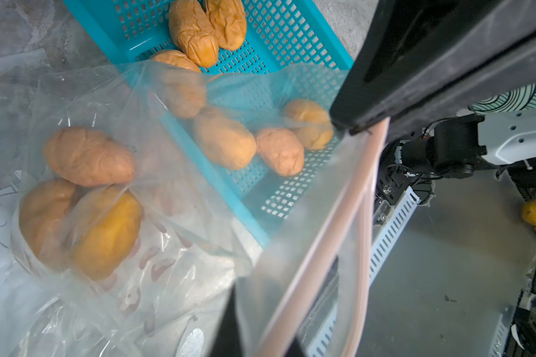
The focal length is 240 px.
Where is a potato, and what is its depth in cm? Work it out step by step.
Position in the image: (84, 155)
Edges: (82, 185), (96, 130)
Size in the image = sqrt((96 - 82)^2 + (185 - 130)^2) = 57 px
Actual size: about 5.7 cm
Depth = focal length * actual size / size in the image = 240 * 5.7 / 57 = 24.0 cm
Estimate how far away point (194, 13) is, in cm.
32.1
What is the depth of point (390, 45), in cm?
9.1
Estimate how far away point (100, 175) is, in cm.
24.4
